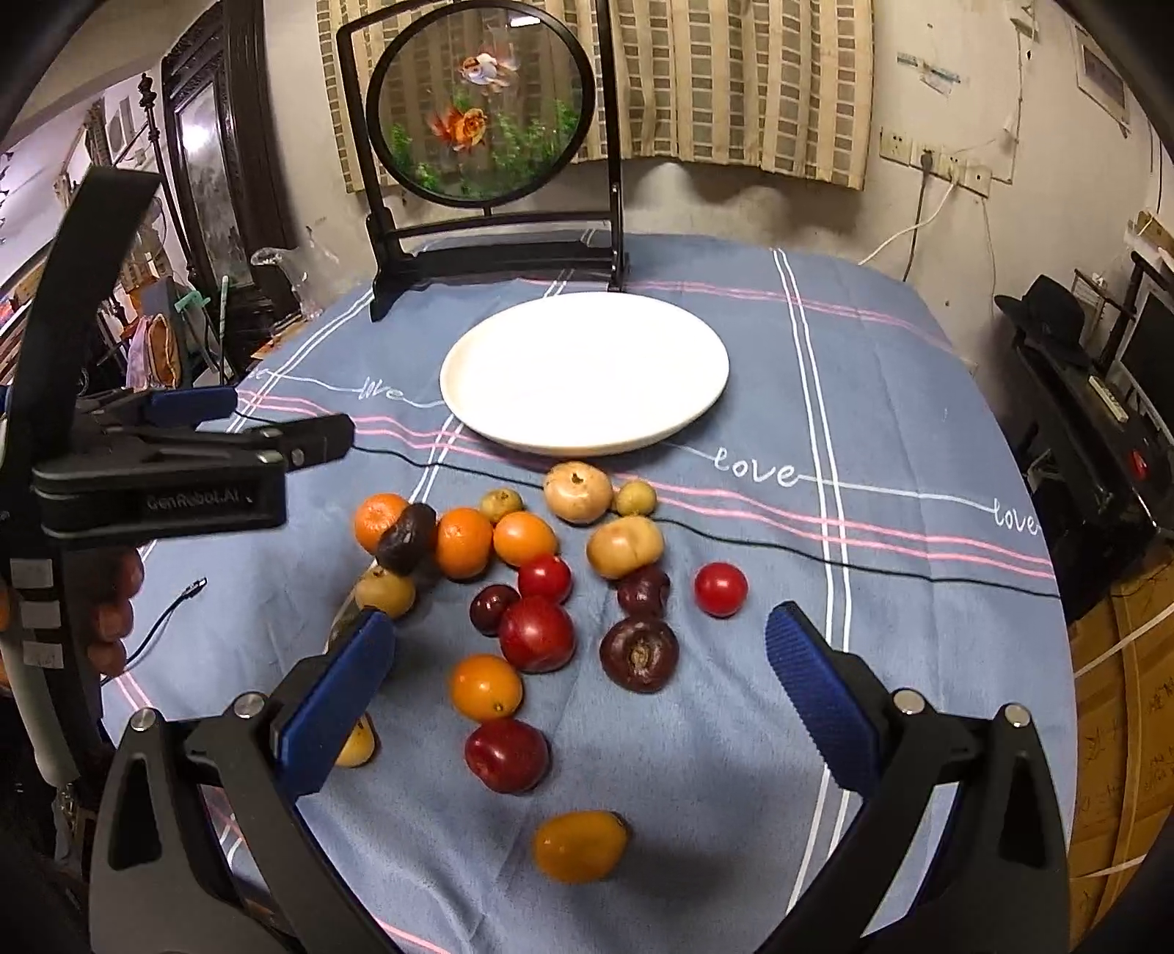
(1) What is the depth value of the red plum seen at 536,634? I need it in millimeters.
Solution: 219 millimeters
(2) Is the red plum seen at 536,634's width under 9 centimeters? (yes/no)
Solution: yes
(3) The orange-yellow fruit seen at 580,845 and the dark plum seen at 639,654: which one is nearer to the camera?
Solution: the orange-yellow fruit
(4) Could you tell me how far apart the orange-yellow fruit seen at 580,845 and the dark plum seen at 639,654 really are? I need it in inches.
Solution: 4.1 inches
